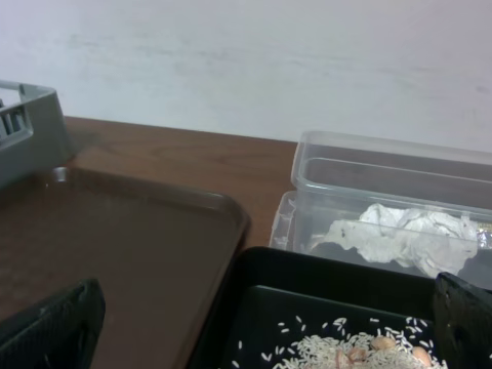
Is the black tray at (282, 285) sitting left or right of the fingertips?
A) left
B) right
B)
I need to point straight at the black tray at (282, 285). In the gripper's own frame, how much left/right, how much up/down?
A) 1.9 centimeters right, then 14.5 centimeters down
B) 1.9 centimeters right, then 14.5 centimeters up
A)
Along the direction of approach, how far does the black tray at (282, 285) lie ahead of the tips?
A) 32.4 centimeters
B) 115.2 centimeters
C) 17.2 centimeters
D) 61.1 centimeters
C)
